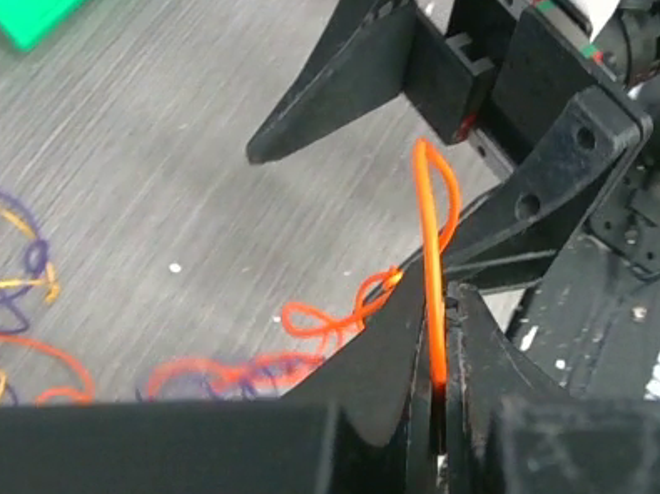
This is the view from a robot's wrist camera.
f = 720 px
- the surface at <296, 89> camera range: 28.9 centimeters
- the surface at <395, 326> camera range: 10.6 centimeters
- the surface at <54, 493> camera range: 3.5 centimeters
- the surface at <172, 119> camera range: 43.2 centimeters
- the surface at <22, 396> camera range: 38.9 centimeters
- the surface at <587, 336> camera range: 47.7 centimeters
